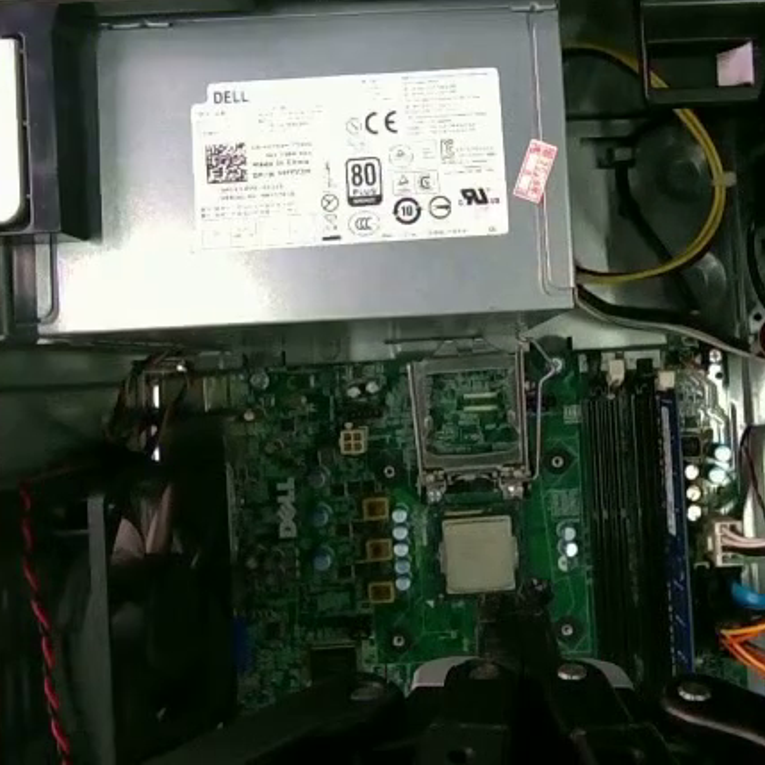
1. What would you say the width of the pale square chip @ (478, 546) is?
3.2 centimetres
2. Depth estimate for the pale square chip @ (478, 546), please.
30.8 centimetres
